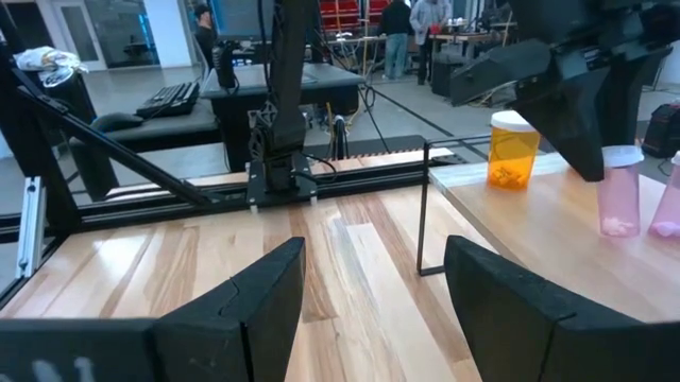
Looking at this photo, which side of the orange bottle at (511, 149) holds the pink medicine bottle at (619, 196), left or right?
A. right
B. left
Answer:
A
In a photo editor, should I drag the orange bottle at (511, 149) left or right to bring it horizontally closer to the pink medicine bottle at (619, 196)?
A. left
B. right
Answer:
B
